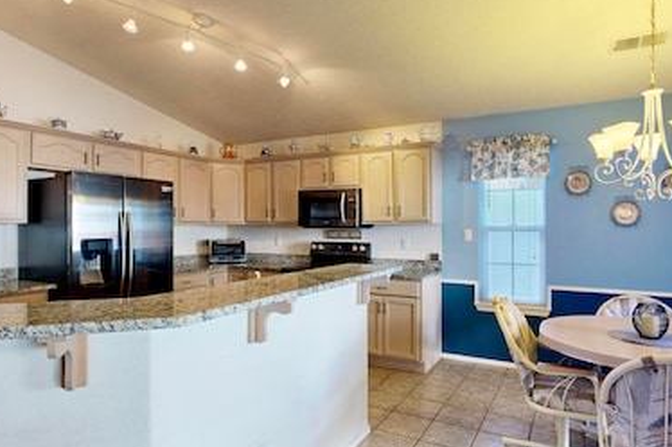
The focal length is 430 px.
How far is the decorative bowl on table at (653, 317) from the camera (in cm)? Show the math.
Edge pixels: (650, 299), (650, 340)
Actual size ≈ 20.6 cm
Size in pixels = 340 − 299 = 41 px
Distance = focal length × actual size / size in pixels = 430 × 20.6 / 41 = 216.0 cm
